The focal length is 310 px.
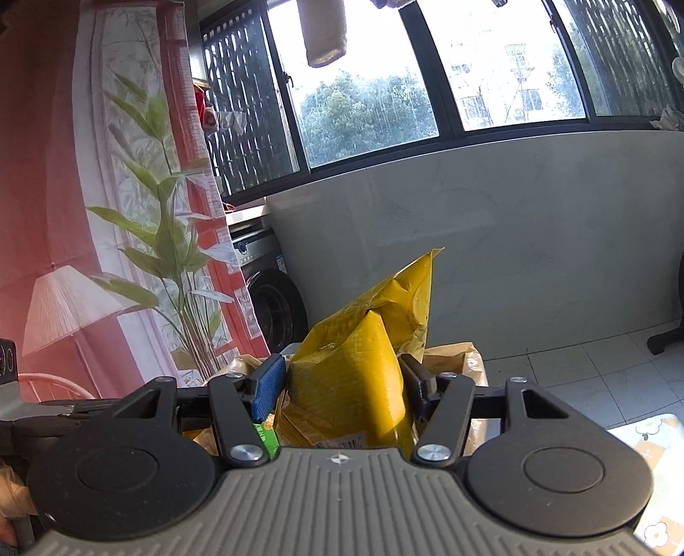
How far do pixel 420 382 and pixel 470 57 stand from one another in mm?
1575

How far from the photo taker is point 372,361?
103 millimetres

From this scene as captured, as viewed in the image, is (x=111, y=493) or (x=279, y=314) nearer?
(x=111, y=493)

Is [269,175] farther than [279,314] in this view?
Yes

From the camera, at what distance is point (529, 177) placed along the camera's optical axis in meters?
1.083

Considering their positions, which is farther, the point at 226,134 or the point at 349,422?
the point at 226,134

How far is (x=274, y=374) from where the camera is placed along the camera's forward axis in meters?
0.112

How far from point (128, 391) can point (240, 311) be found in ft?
1.244

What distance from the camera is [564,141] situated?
978 millimetres

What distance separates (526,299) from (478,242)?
1.132 ft

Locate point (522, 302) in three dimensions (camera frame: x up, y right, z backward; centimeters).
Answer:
(-8.7, 81.0, -125.0)

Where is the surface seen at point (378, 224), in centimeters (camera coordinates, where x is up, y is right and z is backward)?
(24.9, 16.7, -134.8)

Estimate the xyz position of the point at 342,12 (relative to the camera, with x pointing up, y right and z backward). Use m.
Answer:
(0.950, 0.011, -0.823)

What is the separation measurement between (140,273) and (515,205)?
1304mm

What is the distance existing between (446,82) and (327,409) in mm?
1522

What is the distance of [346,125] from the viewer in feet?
4.594

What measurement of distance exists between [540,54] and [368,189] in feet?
3.659

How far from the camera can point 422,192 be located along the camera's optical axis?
1.249 m

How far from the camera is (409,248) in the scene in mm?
1339

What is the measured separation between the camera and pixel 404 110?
51.17 inches

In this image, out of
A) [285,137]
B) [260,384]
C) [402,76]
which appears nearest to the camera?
[260,384]

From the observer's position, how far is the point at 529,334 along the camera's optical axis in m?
1.283

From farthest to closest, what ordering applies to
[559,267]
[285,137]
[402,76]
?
[285,137]
[402,76]
[559,267]
